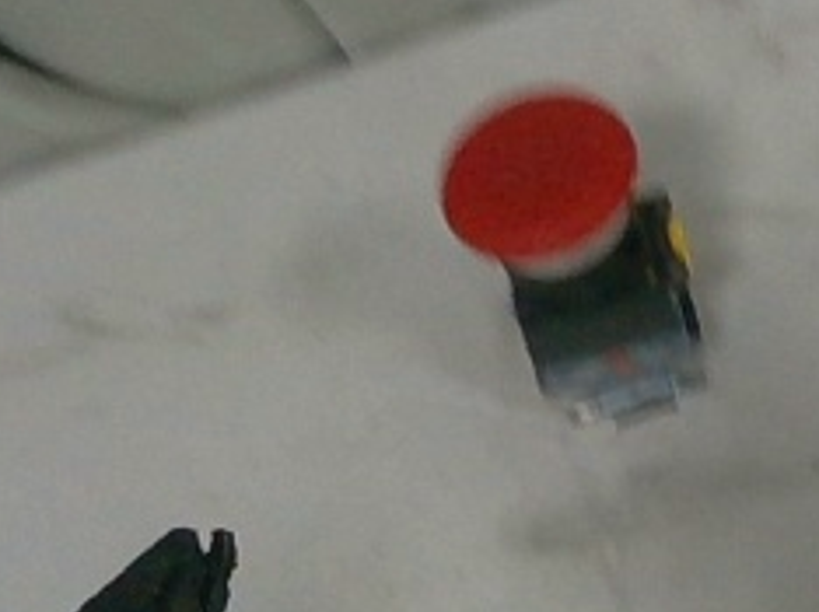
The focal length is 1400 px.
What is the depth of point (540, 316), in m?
0.29
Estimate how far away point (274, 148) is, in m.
0.38
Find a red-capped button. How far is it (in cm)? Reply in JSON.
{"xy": [540, 173], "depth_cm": 26.2}
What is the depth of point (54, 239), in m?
0.39
